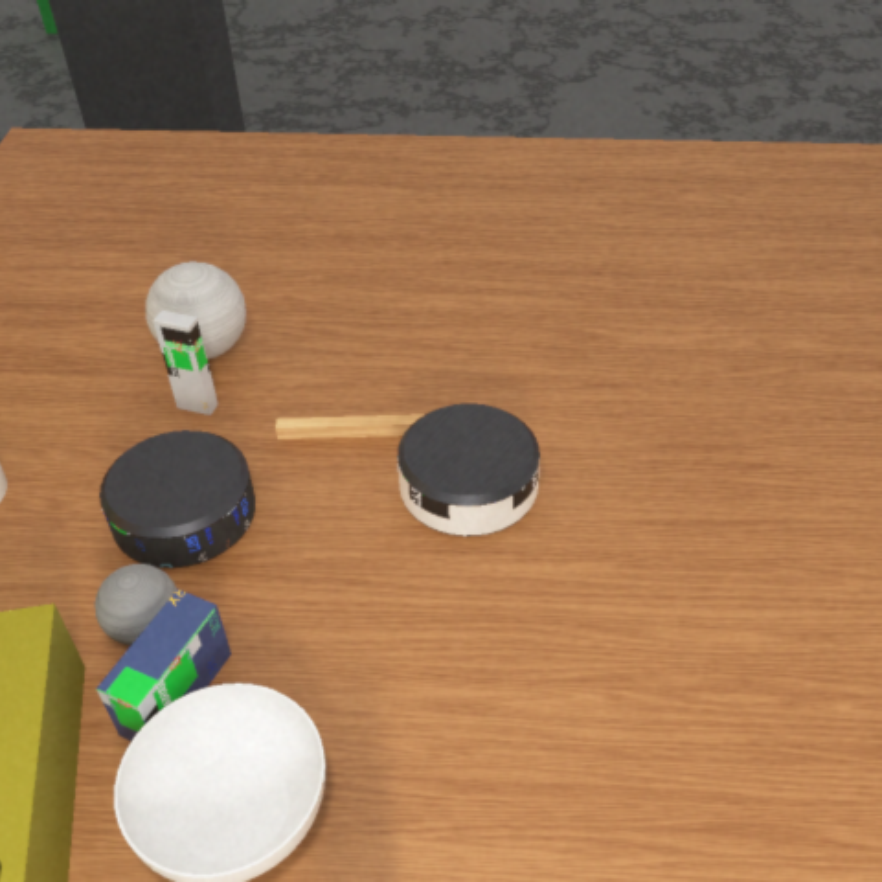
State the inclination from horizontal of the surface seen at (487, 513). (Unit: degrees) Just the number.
89
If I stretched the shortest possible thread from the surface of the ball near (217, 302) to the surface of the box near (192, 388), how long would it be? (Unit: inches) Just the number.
0.7
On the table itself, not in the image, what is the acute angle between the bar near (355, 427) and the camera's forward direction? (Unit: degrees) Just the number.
89
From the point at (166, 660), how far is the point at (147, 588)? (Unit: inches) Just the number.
2.0
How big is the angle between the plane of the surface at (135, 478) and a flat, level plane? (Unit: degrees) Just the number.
0
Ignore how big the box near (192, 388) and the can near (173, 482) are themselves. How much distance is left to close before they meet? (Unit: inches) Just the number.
1.8
